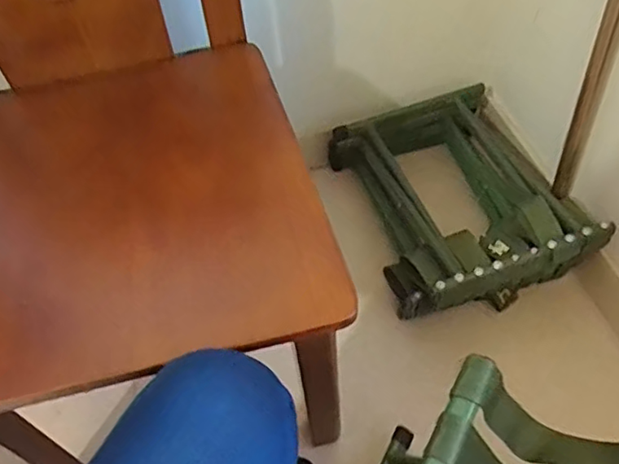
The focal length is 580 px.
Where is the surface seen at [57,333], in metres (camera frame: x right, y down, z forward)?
(-0.229, 0.092, 0.522)

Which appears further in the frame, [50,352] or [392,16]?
[392,16]

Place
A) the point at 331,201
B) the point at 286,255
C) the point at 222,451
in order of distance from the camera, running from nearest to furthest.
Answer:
the point at 222,451 → the point at 286,255 → the point at 331,201

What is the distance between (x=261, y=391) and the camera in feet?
1.50

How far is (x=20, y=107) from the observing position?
713 mm

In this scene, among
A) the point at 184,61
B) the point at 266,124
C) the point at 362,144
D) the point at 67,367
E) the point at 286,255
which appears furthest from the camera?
the point at 362,144

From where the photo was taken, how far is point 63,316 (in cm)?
53.5

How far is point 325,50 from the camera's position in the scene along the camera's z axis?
3.375 ft

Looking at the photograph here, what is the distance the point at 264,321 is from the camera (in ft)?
1.69

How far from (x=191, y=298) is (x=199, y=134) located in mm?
218

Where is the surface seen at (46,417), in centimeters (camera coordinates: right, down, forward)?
(-42.3, 29.7, 92.0)

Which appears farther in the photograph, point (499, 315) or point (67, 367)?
point (499, 315)

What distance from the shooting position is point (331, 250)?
55.4cm

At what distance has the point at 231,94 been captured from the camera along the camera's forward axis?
2.297 ft

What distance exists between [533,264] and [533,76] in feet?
1.23

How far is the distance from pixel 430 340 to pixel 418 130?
412 millimetres

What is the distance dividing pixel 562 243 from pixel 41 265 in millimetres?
721

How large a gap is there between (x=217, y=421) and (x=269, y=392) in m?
0.05

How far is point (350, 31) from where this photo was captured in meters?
1.01

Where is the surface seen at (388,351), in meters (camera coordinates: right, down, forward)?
(0.131, 0.199, 0.983)

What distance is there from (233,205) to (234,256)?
0.223 ft

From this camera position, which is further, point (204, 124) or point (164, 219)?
point (204, 124)

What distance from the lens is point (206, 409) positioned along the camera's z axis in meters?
0.43
